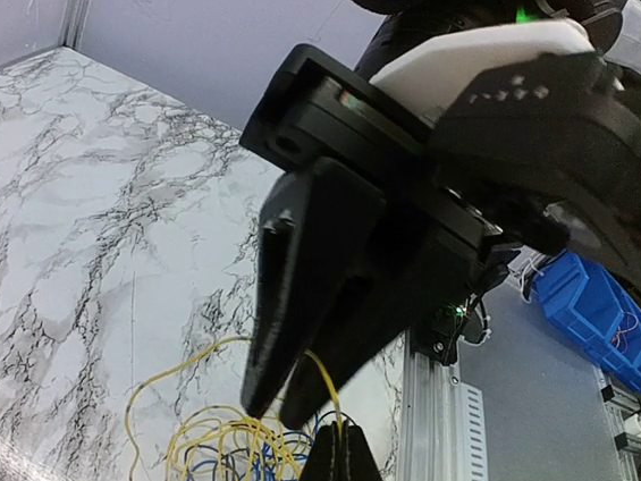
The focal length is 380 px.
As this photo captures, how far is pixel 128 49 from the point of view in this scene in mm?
578

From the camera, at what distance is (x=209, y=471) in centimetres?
24.1

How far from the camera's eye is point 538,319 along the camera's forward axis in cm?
62.8

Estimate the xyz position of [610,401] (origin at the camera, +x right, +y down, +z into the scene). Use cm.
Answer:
(56.5, 31.5, 55.3)

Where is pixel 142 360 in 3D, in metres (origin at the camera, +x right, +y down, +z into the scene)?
(-0.145, 0.096, 0.278)

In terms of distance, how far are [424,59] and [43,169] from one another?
428mm

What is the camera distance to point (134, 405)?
0.249 m

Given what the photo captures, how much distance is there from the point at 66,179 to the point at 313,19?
409 mm

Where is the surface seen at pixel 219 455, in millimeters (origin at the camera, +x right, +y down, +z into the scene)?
(-78, 162, 253)

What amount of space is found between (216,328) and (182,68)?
0.478 m

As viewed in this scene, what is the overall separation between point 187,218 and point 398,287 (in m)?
0.348

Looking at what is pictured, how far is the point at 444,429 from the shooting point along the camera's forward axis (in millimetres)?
364

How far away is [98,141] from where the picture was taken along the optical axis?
1.376 feet

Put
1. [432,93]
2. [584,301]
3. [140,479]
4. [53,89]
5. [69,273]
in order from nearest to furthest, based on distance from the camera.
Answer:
[432,93] < [140,479] < [69,273] < [53,89] < [584,301]

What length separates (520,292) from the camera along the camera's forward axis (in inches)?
26.11

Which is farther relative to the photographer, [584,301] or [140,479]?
[584,301]

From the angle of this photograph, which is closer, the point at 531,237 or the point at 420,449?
the point at 531,237

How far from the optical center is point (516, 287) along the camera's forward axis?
67.1 centimetres

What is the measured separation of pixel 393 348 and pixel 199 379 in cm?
22.0

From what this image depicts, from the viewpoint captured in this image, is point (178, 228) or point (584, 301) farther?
point (584, 301)

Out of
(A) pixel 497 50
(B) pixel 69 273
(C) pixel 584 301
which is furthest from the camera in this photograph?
(C) pixel 584 301

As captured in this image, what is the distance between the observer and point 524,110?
0.154 ft
